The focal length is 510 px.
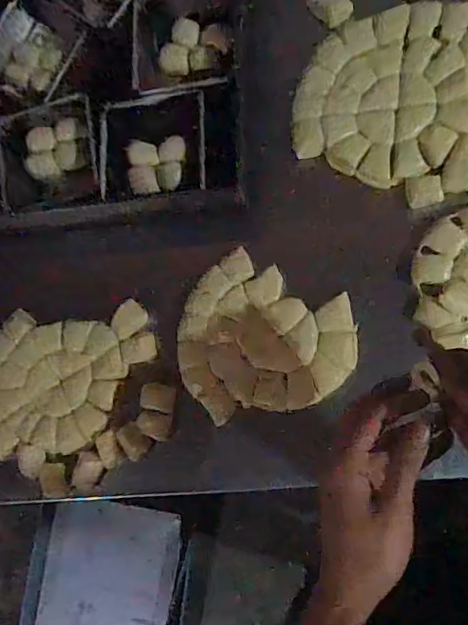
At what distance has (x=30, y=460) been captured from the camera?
0.586 metres

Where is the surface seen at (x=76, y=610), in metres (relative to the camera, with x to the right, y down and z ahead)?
(-0.437, 0.816, 1.337)

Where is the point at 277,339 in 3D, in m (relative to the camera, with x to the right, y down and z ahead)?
(0.047, 0.031, 0.543)

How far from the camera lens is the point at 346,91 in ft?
1.872

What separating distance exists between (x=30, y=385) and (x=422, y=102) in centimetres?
51.9

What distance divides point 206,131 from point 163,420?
0.313 metres

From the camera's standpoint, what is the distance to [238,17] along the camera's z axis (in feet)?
1.992

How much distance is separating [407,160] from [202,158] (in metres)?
0.210

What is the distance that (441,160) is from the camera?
53.6 cm

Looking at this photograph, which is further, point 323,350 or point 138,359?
point 138,359

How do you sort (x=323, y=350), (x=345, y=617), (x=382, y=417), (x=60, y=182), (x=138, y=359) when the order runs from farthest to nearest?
(x=60, y=182) > (x=138, y=359) > (x=323, y=350) > (x=382, y=417) > (x=345, y=617)

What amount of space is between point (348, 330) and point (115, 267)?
10.45 inches

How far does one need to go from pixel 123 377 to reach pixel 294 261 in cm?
22.6

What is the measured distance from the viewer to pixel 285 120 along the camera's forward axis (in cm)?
59.1

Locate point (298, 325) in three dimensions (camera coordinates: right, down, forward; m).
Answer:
(0.069, 0.015, 0.541)

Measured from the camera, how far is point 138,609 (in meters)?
1.272

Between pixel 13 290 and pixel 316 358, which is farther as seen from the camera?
pixel 13 290

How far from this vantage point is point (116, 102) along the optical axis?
0.614 m

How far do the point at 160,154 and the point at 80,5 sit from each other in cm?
21.0

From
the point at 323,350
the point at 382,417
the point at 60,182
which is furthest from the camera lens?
the point at 60,182

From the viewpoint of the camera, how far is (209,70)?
62.0 cm

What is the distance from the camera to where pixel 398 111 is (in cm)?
55.6

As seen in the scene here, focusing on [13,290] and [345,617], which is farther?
[13,290]
